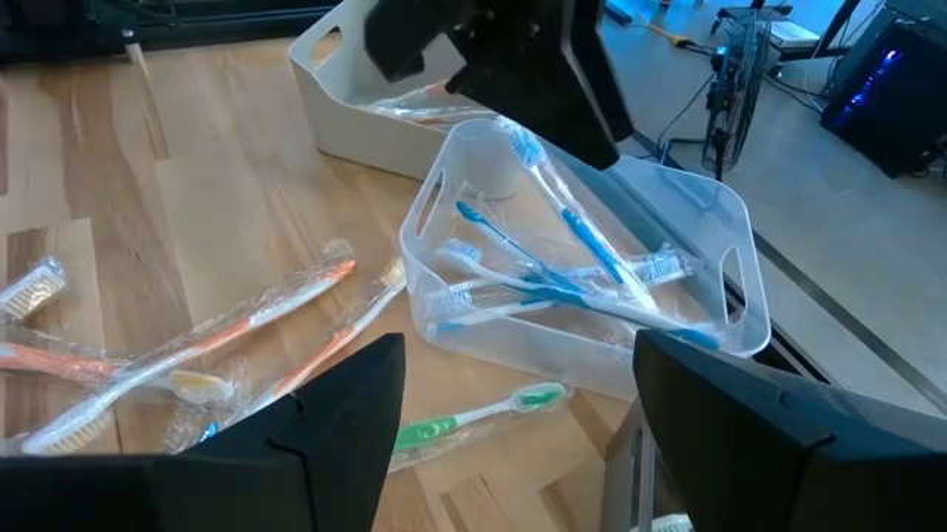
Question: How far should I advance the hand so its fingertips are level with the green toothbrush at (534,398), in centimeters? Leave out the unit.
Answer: 14.4

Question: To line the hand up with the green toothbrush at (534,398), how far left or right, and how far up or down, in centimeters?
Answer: right by 2.0, then down by 11.8

